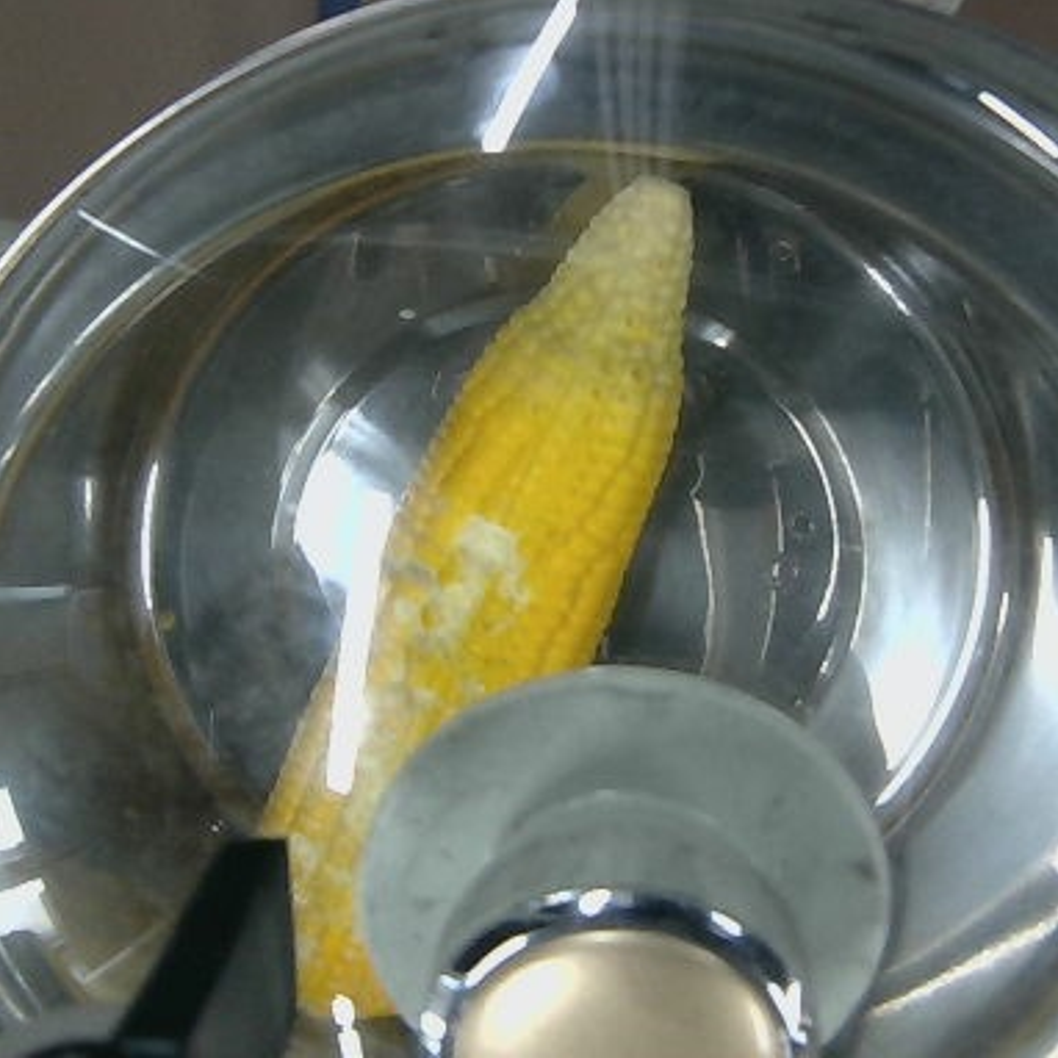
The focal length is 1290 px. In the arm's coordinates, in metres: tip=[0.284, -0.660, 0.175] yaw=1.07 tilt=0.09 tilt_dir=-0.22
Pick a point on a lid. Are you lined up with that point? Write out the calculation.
Lid: pixel (1017, 530)
Going straight down, the gripper lands at: (674, 860)
Offset right in the image: about 0.079 m
Offset up in the image: about 0.010 m
Image right, in the arm's axes = (cos(yaw), sin(yaw)) = (cos(1.07), sin(1.07)) = (0.480, 0.877)
Image up, in the arm's axes = (-sin(yaw), cos(yaw)) = (-0.877, 0.480)
Move = offset right * image right + offset up * image up = 0.079 * (0.480, 0.877) + 0.010 * (-0.877, 0.480) = (0.029, 0.074) m
New position = tip + move = (0.284, -0.660) + (0.029, 0.074) = (0.313, -0.586) m
Distance to move = sqrt(0.029^2 + 0.074^2) = 0.079 m
Lined up (within 0.02 m)? 0.079 >= 0.02, so no
